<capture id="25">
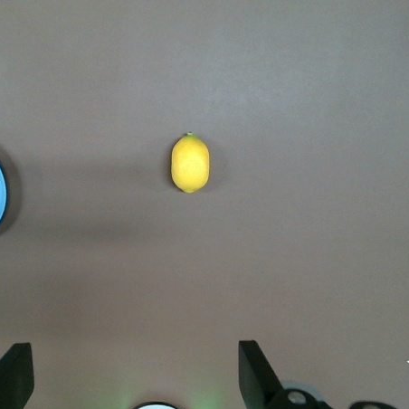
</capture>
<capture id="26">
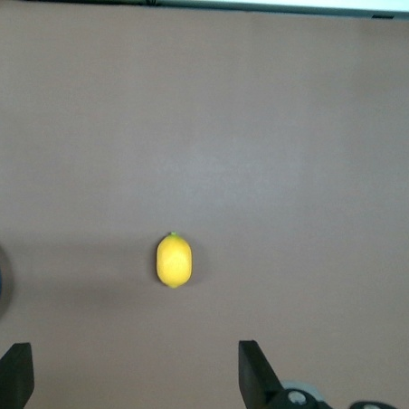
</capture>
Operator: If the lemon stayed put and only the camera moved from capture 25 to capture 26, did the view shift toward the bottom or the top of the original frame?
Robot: the top
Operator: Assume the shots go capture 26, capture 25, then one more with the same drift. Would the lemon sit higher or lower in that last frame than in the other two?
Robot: higher
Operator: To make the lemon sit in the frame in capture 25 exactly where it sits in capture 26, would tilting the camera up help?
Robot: yes
